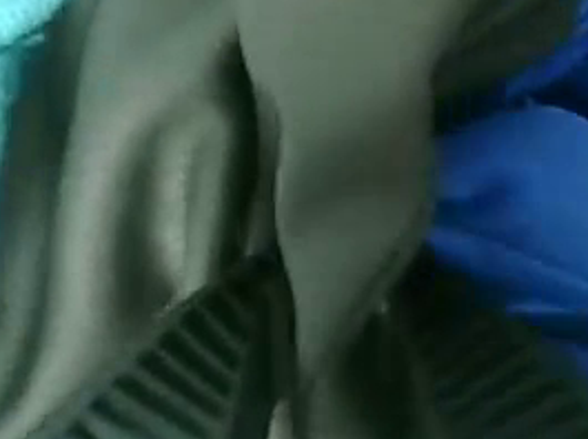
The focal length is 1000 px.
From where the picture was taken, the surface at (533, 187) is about 13 centimetres away.
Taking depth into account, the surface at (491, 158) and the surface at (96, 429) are 6 centimetres apart.
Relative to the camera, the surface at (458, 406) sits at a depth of 10 centimetres.
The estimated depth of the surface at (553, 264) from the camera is 13 centimetres.
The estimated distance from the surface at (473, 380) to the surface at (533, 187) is 3 centimetres.
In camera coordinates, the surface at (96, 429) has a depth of 10 centimetres.
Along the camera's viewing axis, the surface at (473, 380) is 10 centimetres out.
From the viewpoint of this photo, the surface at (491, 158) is 13 centimetres away.
